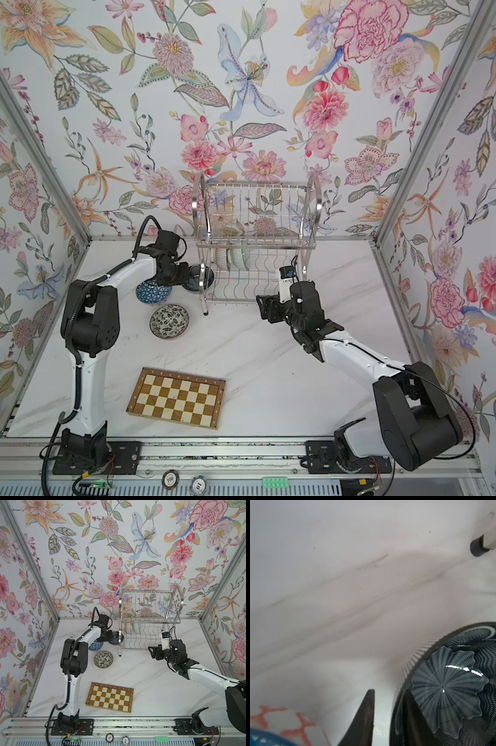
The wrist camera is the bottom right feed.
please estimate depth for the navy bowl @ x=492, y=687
Approximately 0.107 m.

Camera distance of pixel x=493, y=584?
Its depth is about 0.126 m.

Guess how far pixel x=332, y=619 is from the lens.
Approximately 0.122 m.

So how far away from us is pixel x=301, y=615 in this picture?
That's 0.121 m.

